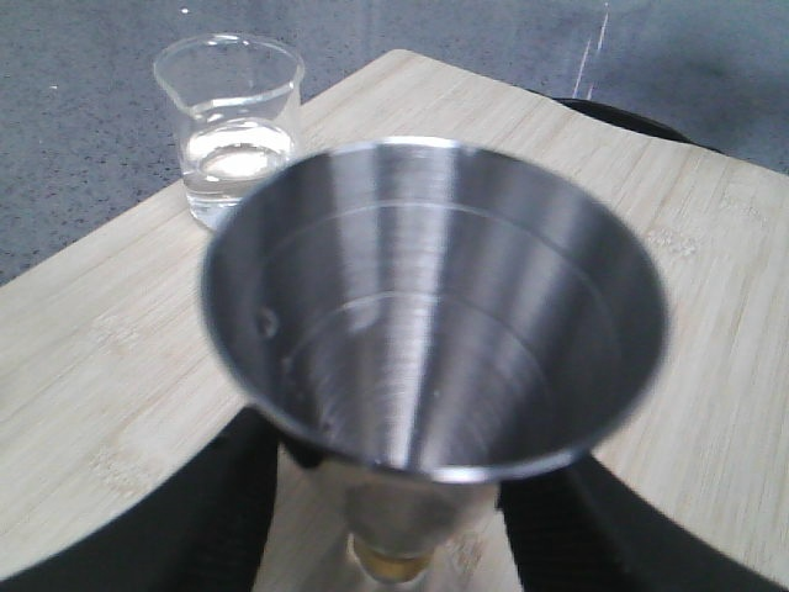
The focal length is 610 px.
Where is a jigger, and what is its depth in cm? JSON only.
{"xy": [439, 317], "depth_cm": 11.9}
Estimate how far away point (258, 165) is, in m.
0.221
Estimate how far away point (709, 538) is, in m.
0.166
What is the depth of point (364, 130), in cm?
29.8
